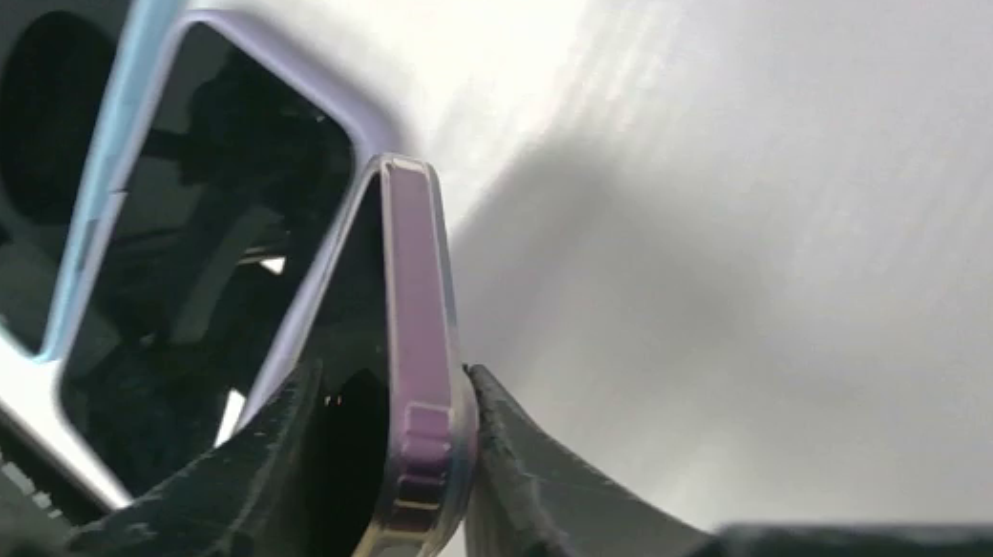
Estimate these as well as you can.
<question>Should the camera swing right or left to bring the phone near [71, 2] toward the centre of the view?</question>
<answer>Left.</answer>
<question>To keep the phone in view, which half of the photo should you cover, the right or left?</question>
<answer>Right.</answer>
